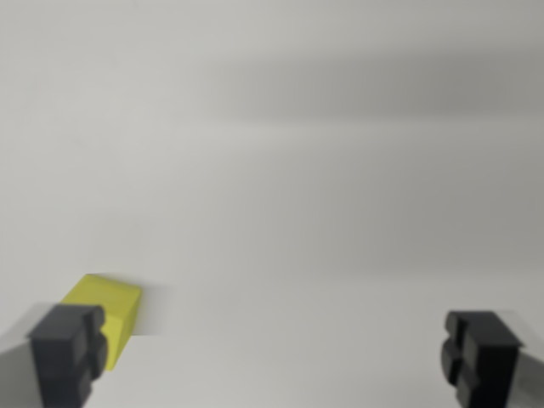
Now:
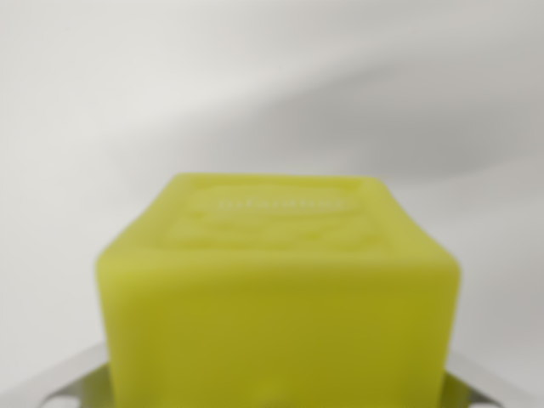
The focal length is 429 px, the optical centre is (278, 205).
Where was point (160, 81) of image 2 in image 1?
[50, 246]
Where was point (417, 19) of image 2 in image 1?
[199, 253]
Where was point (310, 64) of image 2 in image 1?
[138, 259]
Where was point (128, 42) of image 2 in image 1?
[37, 223]
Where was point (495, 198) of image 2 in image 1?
[229, 350]
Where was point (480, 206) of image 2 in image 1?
[220, 352]
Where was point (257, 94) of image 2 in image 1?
[104, 266]
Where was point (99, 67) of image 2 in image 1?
[17, 231]
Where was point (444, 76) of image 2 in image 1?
[209, 283]
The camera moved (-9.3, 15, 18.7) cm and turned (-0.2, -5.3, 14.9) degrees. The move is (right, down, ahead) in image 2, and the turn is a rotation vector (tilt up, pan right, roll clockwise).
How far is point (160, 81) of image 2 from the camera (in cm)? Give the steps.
Match in image 1: (50, 246)
Lens distortion: small
Corrected for the turn = (50, 246) rotated by (0.2, 5.3, -14.9) degrees = (115, 293)
Shift in y = 293 - 81 = 212 px
Pixels from centre = 293 - 205 = 88 px
Depth = (focal length * move down - pixels from centre * move ahead) / shift = (429 * 15 - 88 * 18.7) / 212 = (6435 - 1645.6) / 212 = 4789.4 / 212 = 22.6 cm
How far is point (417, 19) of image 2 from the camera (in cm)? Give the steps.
Match in image 1: (199, 253)
Lens distortion: small
Corrected for the turn = (199, 253) rotated by (0.2, 5.3, -14.9) degrees = (254, 264)
Shift in y = 264 - 19 = 245 px
Pixels from centre = 264 - 205 = 59 px
Depth = (focal length * move down - pixels from centre * move ahead) / shift = (429 * 15 - 59 * 18.7) / 245 = (6435 - 1103.3) / 245 = 5331.7 / 245 = 21.8 cm
